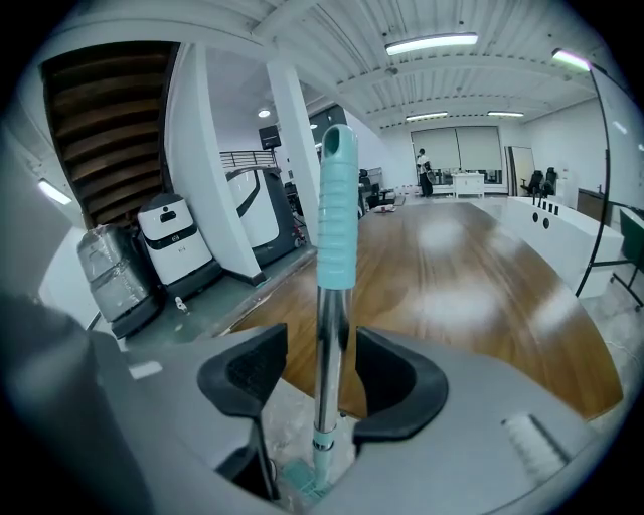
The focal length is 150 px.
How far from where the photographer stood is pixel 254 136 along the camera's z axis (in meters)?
6.168

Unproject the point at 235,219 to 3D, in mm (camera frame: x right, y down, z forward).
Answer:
(-675, -238, 1086)

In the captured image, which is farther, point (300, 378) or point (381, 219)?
point (381, 219)

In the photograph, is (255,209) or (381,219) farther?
(255,209)

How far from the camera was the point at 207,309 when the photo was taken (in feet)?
3.494

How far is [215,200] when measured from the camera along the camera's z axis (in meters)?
1.013

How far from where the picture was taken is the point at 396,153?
495.5cm

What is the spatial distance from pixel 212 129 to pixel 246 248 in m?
0.997

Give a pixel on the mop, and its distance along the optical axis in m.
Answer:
[335,211], 0.078 m

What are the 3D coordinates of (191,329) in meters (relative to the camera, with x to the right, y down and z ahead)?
(-0.981, 0.599, 0.856)

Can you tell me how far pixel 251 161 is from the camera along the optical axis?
6.533 m

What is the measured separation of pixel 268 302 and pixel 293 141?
64.62 inches

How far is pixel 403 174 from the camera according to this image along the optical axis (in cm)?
519.7

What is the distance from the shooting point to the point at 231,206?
3.439 ft

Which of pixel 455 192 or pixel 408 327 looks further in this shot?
pixel 455 192

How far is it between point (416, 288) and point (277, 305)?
0.262 meters

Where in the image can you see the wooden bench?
(484,293)

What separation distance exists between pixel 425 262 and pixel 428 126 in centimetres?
671.5

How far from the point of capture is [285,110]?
1228 mm
